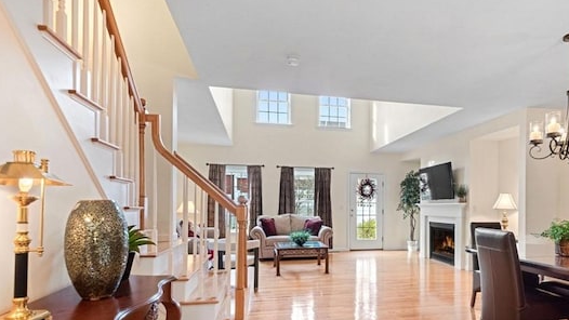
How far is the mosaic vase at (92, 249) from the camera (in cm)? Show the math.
Edge pixels: (95, 199), (95, 300)
Physical span ≈ 40.1 cm
Span in the image = 300 − 199 = 101 px
Focal length ≈ 340 px
Distance from the camera = focal length × physical span ÷ span in the image = 340 × 40.1 ÷ 101 = 135.0 cm
